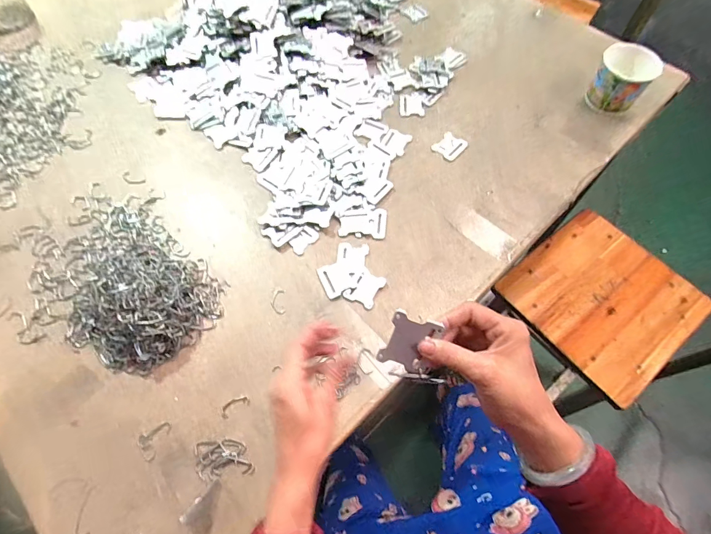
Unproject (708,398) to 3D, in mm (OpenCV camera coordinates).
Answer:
(1193, 445, 1213)

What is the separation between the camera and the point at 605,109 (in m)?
0.663

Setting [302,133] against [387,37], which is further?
[387,37]

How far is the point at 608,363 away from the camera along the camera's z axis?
0.639 m

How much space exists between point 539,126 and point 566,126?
1.81 inches

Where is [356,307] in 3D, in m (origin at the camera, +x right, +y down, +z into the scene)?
(0.002, 0.056, 0.517)

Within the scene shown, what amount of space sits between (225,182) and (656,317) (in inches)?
31.28

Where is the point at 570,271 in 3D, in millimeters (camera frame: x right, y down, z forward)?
(414, 10, 714)

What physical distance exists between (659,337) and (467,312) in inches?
22.42

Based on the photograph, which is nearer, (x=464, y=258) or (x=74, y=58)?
(x=464, y=258)

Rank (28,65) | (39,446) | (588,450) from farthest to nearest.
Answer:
1. (28,65)
2. (39,446)
3. (588,450)

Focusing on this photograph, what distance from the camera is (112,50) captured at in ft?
2.565

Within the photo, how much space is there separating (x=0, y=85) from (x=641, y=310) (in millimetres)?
1254

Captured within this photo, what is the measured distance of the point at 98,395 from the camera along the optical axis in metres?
0.465

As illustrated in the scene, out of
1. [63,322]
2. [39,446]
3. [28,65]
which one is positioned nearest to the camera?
[39,446]

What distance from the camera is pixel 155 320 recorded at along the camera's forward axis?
47.0cm

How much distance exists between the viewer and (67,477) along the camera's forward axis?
421 mm

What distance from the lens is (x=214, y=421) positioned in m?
0.451

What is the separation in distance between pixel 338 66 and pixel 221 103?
0.219 m

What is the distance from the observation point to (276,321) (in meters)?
0.509

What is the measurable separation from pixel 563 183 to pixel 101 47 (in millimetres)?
910

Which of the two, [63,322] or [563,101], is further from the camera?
[563,101]

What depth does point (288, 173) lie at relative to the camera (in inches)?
24.39
